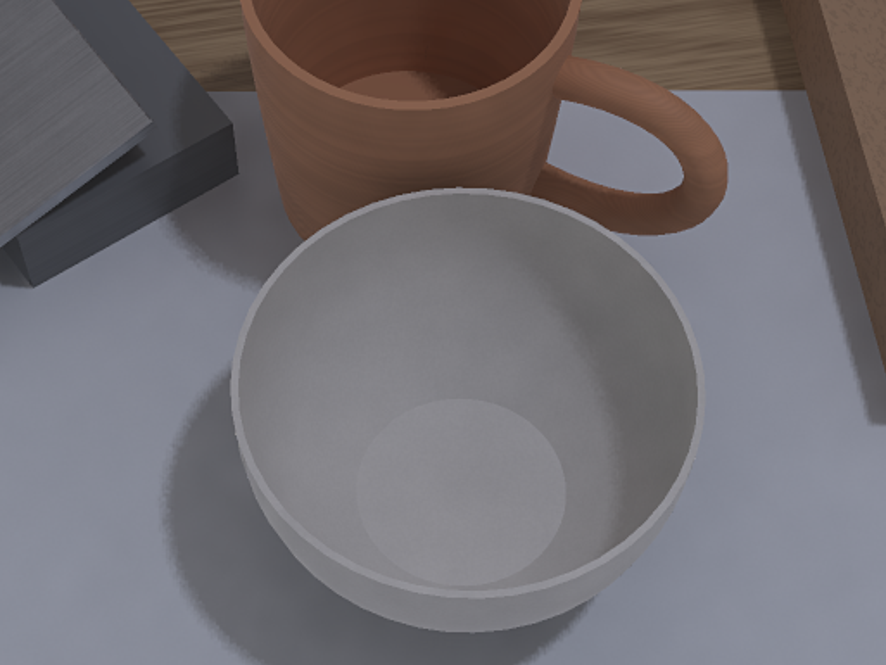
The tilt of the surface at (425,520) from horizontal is 0°.
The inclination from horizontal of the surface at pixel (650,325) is 82°.
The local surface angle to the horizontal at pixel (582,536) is 41°.
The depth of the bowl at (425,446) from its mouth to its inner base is 1.9 inches.
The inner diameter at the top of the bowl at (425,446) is 3.7 inches.
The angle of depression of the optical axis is 58°.
